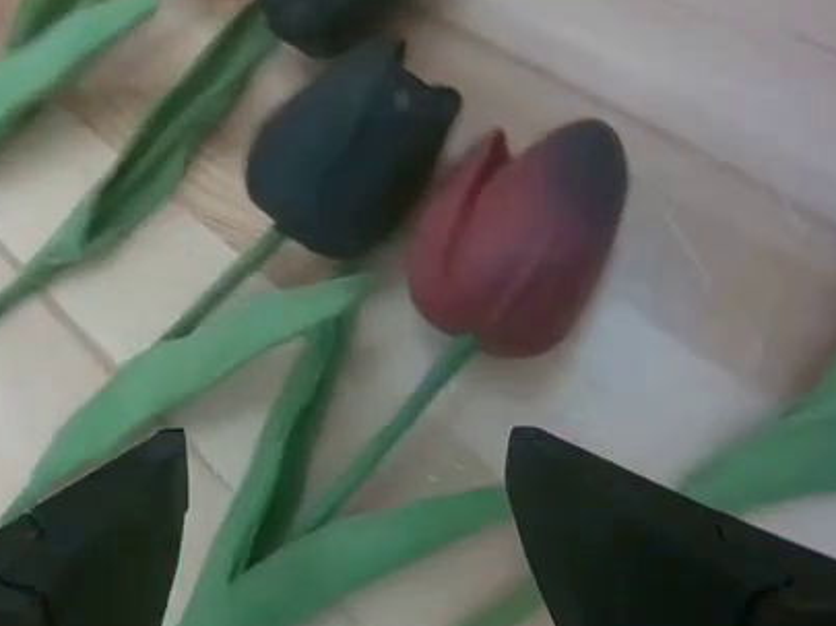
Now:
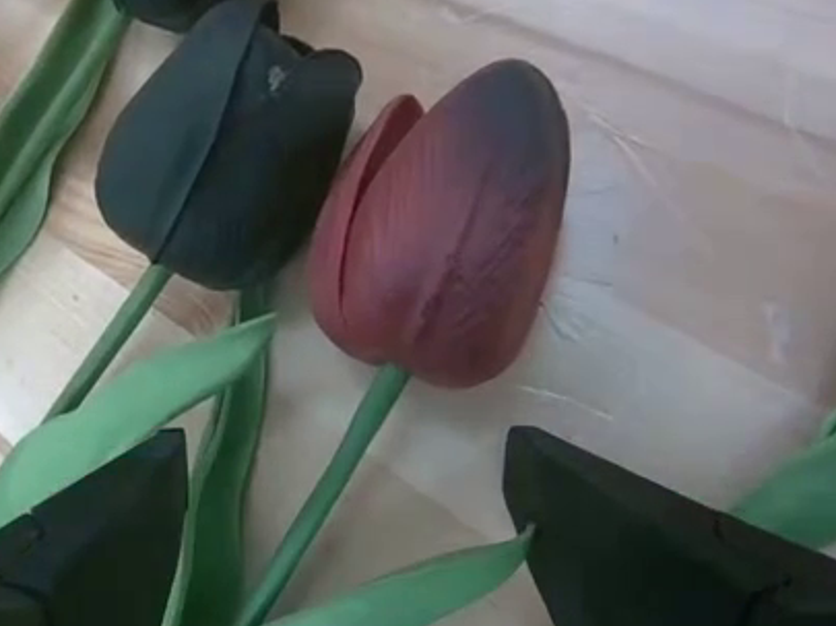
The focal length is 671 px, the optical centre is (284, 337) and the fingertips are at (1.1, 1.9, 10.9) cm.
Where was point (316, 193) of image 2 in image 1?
[417, 187]
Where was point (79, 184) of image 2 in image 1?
[207, 164]
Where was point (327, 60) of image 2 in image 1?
[442, 94]
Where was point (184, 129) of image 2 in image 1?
[327, 131]
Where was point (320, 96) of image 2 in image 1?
[431, 118]
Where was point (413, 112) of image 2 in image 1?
[504, 143]
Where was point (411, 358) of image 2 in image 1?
[490, 334]
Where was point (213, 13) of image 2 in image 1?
[362, 47]
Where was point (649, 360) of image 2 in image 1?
[651, 358]
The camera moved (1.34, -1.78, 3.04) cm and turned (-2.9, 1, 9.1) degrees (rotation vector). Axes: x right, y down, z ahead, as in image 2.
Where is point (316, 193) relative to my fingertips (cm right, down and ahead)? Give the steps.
Match in image 1: (417, 187)
Lens distortion: small
Without the rotation = (417, 187) rotated by (2.9, -1, -9.1) degrees = (378, 133)
Shift in x = 378 - 316 = 62 px
Pixels from centre = 378 - 284 = 94 px
Depth = (focal length * move right - pixels from centre * move ahead) / shift = (671 * 1.34 - 94 * 3.04) / 62 = (899.14 - 285.76) / 62 = 613.38 / 62 = 9.9 cm
Right of the camera = (x - centre x) * depth / focal length = (316 - 284) * 9.9 / 671 = 0.5 cm
Down from the camera = (y - centre y) * depth / focal length = (193 - 337) * 9.9 / 671 = -2.1 cm
Offset = (right, down, depth) - fingertips = (0.5, -2.1, 9.9) - (1.1, 1.9, 10.9) = (-0.6, -4.0, -1.0) cm
Between the fingers? no
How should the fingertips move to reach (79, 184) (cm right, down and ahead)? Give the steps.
Match in image 1: (207, 164)
Lens distortion: small
Without the rotation = (207, 164) rotated by (2.9, -1, -9.1) degrees = (164, 143)
Shift in x = 164 - 79 = 85 px
Pixels from centre = 164 - 284 = -120 px
Depth = (focal length * move right - pixels from centre * move ahead) / shift = (671 * 1.34 - (-120) * 3.04) / 85 = (899.14 - (-364.8)) / 85 = 1263.94 / 85 = 14.9 cm
Right of the camera = (x - centre x) * depth / focal length = (79 - 284) * 14.9 / 671 = -4.6 cm
Down from the camera = (y - centre y) * depth / focal length = (184 - 337) * 14.9 / 671 = -3.4 cm
Offset = (right, down, depth) - fingertips = (-4.6, -3.4, 14.9) - (1.1, 1.9, 10.9) = (-5.7, -5.3, 4.0) cm
Between the fingers? no
